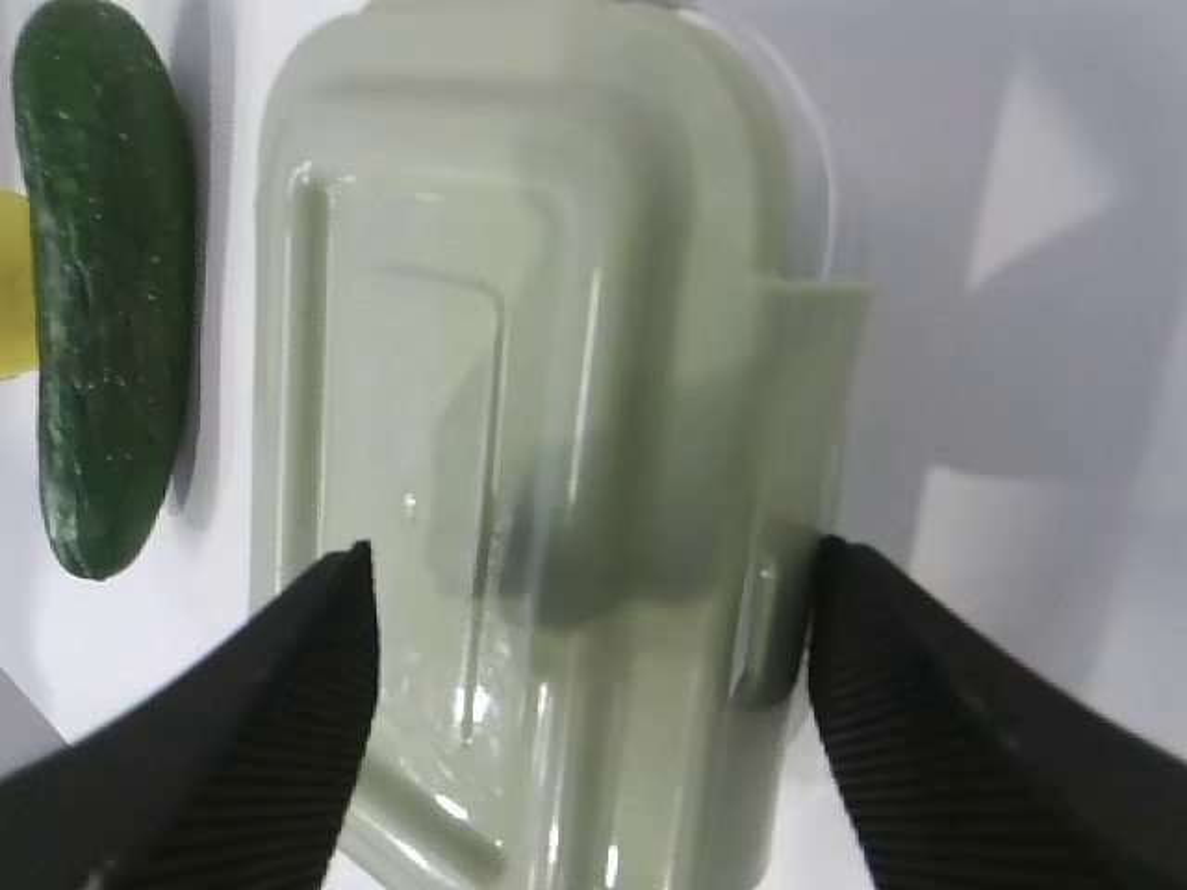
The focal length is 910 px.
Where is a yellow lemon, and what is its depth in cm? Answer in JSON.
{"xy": [19, 329], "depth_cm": 32.5}
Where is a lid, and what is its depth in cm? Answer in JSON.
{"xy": [542, 360], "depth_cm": 11.0}
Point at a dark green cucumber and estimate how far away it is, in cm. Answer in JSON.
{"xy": [101, 121], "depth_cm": 24.7}
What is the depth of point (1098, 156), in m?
0.126
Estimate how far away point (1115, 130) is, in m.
0.124
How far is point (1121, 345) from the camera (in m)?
0.127
